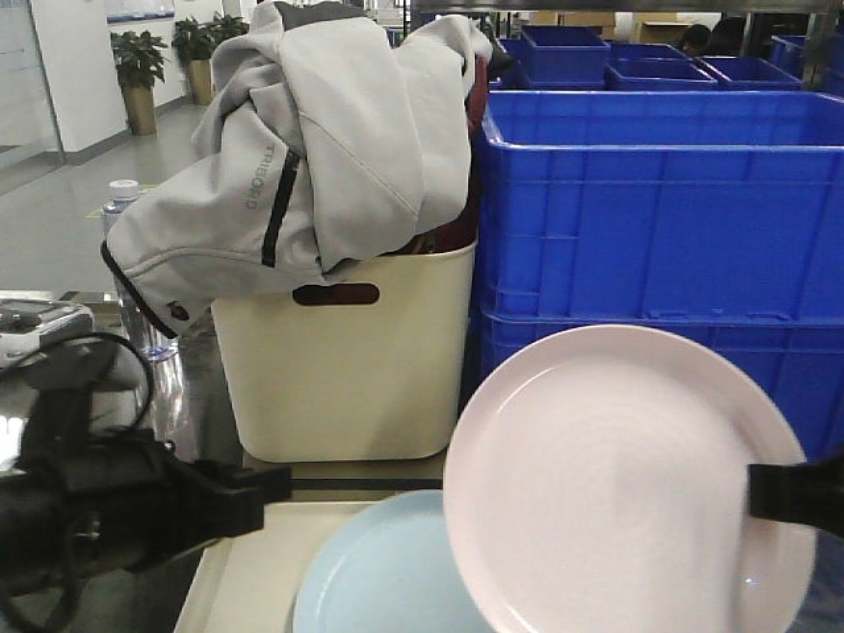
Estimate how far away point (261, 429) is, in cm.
64.0
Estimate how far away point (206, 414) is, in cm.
75.1
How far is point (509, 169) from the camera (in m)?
0.548
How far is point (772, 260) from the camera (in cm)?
57.5
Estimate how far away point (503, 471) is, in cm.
36.4
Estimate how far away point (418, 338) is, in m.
0.598
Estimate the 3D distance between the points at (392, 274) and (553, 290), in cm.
14.8
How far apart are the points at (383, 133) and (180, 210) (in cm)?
15.5
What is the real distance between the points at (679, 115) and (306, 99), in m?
0.554
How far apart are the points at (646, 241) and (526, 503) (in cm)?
30.7
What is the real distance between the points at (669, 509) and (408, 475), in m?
0.360
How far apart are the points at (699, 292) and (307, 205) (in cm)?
36.5
